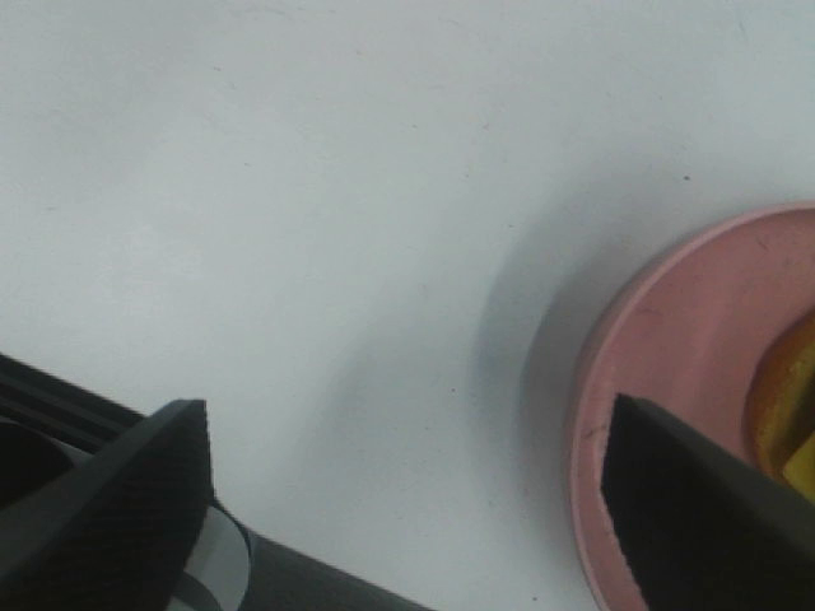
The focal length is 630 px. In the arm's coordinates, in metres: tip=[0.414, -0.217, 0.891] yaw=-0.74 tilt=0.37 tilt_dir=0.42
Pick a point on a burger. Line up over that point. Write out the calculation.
Burger: at (792, 401)
Spot straight below the gripper: (347, 349)
Offset right in the image ≈ 0.168 m
Offset up in the image ≈ -0.016 m
Image right, in the arm's axes = (cos(yaw), sin(yaw)) = (cos(-0.74), sin(-0.74)) = (0.738, -0.674)
Image up, in the arm's axes = (-sin(yaw), cos(yaw)) = (0.674, 0.738)
Move = offset right × image right + offset up × image up = 0.168 × (0.738, -0.674) + (-0.016) × (0.674, 0.738) = (0.113, -0.125) m
Goal = tip + move = (0.414, -0.217) + (0.113, -0.125) = (0.527, -0.342) m
Length of the move = √(0.113² + (-0.125)²) = 0.169 m
Lined up already (within 0.02 m)? 0.169 ≥ 0.02, so no
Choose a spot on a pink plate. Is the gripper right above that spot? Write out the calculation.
Pink plate: at (662, 369)
Spot straight below the gripper: (347, 349)
Offset right in the image ≈ 0.133 m
Offset up in the image ≈ -0.009 m
Image right, in the arm's axes = (cos(yaw), sin(yaw)) = (cos(-0.74), sin(-0.74)) = (0.738, -0.674)
Image up, in the arm's axes = (-sin(yaw), cos(yaw)) = (0.674, 0.738)
Move = offset right × image right + offset up × image up = 0.133 × (0.738, -0.674) + (-0.009) × (0.674, 0.738) = (0.092, -0.096) m
Goal = tip + move = (0.414, -0.217) + (0.092, -0.096) = (0.506, -0.313) m
Length of the move = √(0.092² + (-0.096)²) = 0.133 m
Lined up (within 0.02 m)? 0.133 ≥ 0.02, so no
